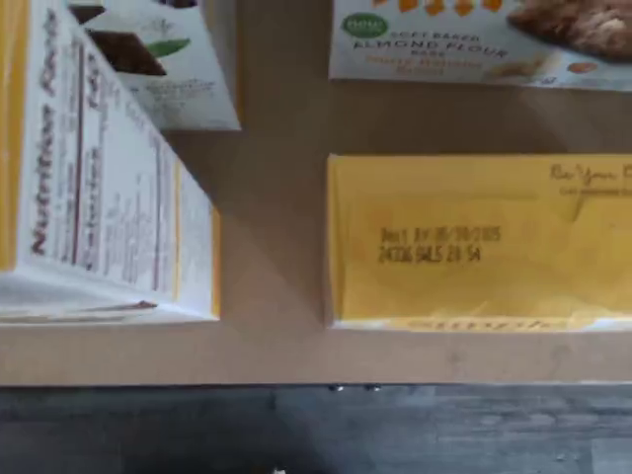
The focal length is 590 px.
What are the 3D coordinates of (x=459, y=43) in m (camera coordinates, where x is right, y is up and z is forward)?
(0.059, 0.089, 0.263)

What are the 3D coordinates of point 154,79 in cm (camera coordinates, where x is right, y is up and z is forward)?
(-6.7, 6.6, 23.6)

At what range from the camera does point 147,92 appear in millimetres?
248

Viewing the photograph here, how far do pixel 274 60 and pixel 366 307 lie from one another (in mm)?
191

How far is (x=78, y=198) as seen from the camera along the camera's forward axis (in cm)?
11.4

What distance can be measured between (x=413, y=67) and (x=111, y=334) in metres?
0.191

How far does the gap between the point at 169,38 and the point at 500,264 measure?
135 mm

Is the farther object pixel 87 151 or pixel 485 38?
pixel 485 38

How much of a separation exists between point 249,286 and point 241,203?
0.041 meters

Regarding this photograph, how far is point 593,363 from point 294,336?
14.0cm

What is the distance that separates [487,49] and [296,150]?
99mm

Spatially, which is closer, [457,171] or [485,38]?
[457,171]

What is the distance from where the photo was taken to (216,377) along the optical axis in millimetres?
278

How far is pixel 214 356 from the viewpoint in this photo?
11.01 inches

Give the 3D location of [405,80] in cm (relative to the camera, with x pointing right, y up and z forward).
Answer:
(4.1, 8.4, 30.0)

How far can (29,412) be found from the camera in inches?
38.83

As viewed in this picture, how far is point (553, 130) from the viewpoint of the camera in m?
0.300

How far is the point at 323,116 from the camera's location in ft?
0.980

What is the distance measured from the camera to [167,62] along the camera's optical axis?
22.3cm

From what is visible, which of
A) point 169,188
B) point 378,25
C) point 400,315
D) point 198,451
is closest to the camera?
point 400,315

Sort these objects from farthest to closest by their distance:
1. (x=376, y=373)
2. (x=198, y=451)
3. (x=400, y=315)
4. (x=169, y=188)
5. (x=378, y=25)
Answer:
(x=198, y=451), (x=376, y=373), (x=378, y=25), (x=169, y=188), (x=400, y=315)

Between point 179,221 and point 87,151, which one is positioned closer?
point 87,151

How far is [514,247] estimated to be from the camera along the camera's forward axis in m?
0.153
